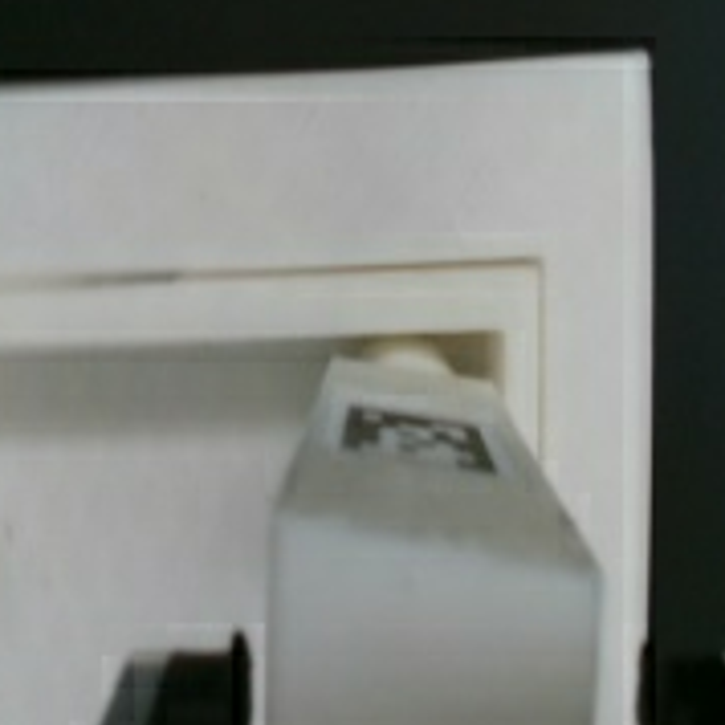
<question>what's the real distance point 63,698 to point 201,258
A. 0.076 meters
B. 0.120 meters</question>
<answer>A</answer>
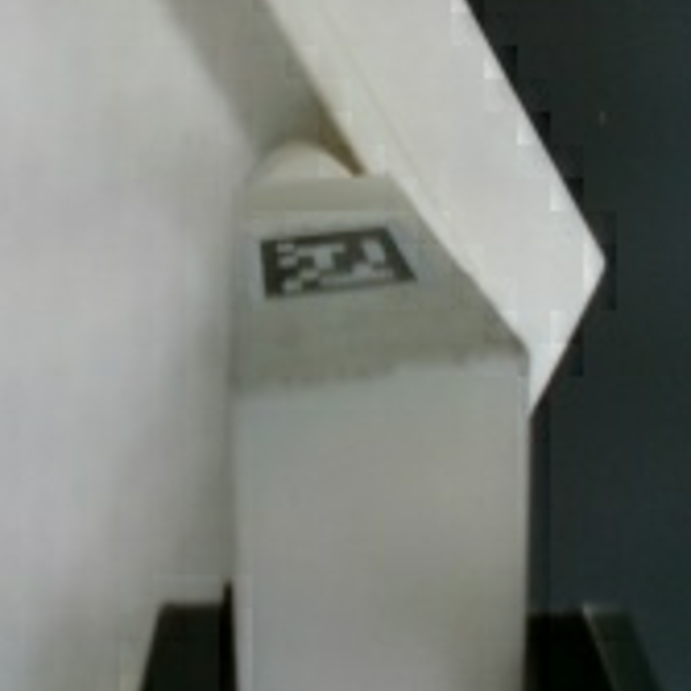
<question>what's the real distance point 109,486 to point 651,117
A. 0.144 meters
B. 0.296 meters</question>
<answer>A</answer>
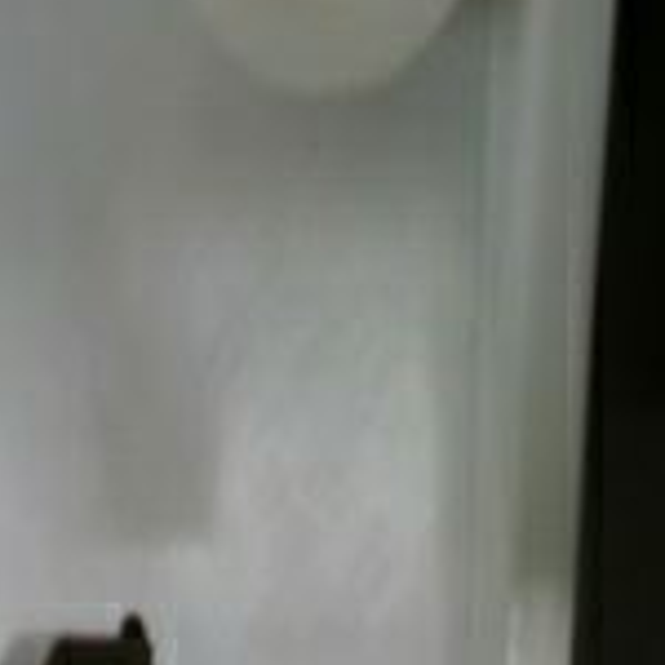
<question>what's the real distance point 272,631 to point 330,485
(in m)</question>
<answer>0.017 meters.</answer>
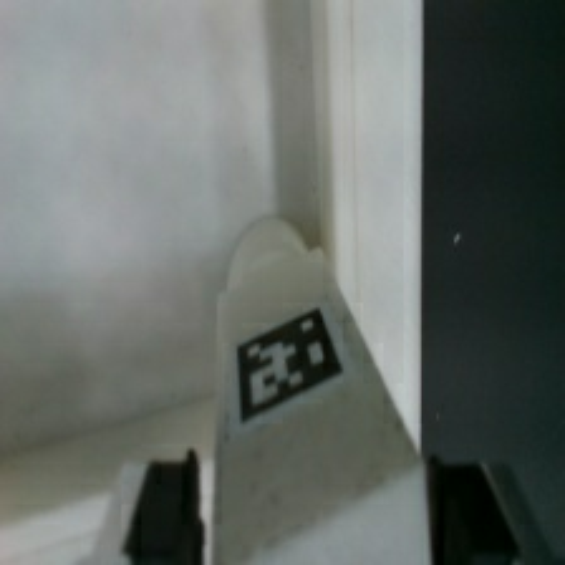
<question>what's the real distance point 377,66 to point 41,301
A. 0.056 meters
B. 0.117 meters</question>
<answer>B</answer>
